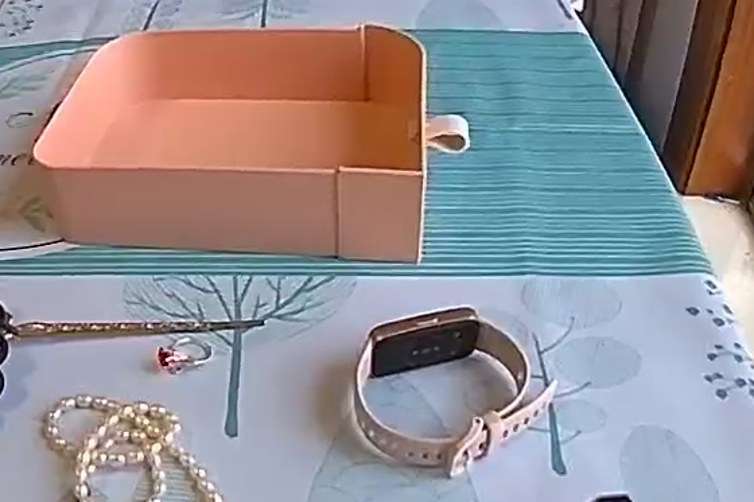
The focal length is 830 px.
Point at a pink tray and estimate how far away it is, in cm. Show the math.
Location: (251, 139)
Edges: (49, 123), (460, 148)
Span in the image = sqrt((460 - 49)**2 + (148 - 123)**2) = 412 px
Physical span ~ 20.2 cm
Distance from the camera = focal length * physical span / span in the image = 830 * 20.2 / 412 = 40.7 cm
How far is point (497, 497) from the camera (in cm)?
27.7
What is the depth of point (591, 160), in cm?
41.2
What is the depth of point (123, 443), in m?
0.303
